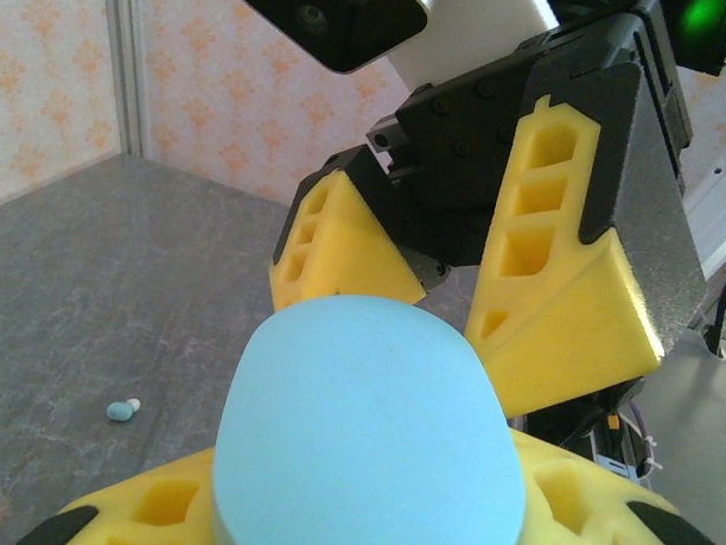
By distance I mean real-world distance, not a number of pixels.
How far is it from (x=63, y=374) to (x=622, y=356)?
49.2 cm

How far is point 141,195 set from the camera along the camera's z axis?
72.5 cm

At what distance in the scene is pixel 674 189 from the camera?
0.10 metres

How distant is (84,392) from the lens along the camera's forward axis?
42.7 cm

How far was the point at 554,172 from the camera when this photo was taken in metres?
0.09

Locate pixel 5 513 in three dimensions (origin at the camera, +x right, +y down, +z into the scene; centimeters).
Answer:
(-26.4, 17.8, 33.5)

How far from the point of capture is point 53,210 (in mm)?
646

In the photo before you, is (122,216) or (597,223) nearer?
(597,223)

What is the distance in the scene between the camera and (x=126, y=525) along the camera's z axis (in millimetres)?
59

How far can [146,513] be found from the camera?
0.07 meters

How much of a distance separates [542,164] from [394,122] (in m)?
0.08

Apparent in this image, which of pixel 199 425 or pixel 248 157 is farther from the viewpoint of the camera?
pixel 248 157

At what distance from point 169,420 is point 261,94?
0.54m

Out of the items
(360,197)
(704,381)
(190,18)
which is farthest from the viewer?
(190,18)

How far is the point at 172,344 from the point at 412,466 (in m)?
0.49

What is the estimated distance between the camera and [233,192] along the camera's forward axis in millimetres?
791

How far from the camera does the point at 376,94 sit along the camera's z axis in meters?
0.71

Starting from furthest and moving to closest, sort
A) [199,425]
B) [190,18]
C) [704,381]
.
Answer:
[190,18] → [704,381] → [199,425]

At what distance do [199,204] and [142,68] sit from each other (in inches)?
10.62

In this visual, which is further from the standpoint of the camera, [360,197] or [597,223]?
[360,197]

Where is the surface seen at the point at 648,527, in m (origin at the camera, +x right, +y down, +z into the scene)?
(0.035, 0.032, 0.058)

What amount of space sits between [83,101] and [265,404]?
0.85m

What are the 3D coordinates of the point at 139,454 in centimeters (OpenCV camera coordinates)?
(-19.2, 15.6, 39.2)
